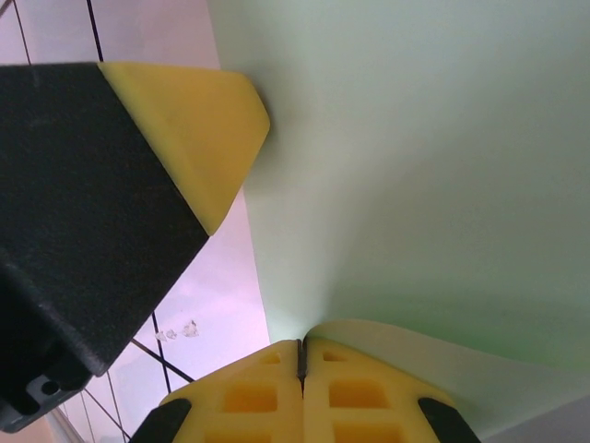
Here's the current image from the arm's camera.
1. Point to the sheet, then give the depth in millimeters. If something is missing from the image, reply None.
[415, 166], 74 mm
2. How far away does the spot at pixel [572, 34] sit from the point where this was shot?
~53 mm
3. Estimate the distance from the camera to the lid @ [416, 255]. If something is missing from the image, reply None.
None
